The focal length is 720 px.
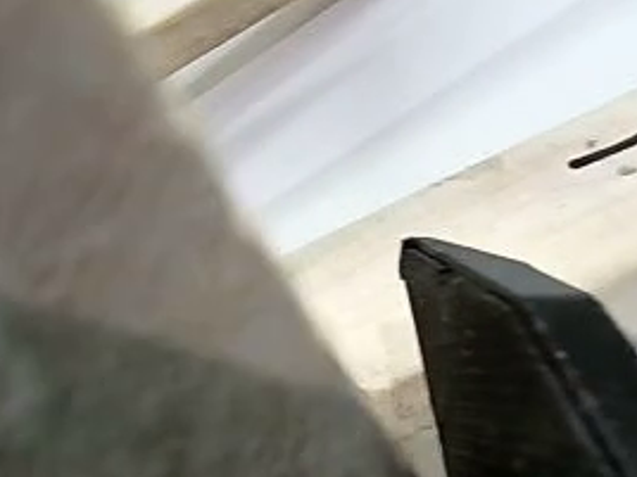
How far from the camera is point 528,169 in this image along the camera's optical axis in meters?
0.118

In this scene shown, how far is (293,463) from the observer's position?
0.066 m

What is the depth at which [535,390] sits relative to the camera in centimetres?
6.8

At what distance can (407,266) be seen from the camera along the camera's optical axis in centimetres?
8.6

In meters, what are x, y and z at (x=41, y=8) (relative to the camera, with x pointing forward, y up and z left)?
(0.048, 0.016, 0.019)

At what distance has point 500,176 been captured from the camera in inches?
4.56

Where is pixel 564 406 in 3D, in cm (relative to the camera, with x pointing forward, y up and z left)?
(6.5, -1.4, -1.9)

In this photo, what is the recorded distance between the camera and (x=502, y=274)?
2.94 inches

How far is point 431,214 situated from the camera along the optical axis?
0.369ft

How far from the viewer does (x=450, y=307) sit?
0.253 feet

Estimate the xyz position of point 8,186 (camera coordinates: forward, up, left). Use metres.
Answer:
(0.049, 0.004, 0.022)

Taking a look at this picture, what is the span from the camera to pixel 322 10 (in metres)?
0.253
